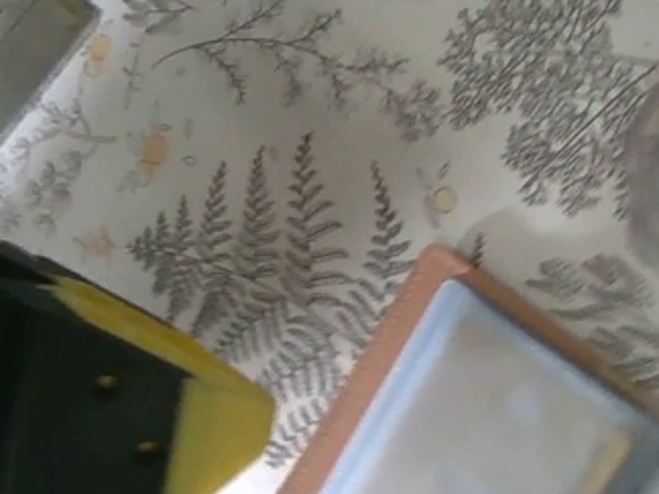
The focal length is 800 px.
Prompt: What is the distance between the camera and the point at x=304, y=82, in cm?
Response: 26.3

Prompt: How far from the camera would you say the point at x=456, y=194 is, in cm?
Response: 22.3

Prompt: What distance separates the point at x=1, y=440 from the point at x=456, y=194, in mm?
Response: 127

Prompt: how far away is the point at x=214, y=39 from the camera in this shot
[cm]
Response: 29.1

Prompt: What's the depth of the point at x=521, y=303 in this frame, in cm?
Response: 20.7

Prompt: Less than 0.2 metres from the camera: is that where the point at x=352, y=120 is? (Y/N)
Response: N

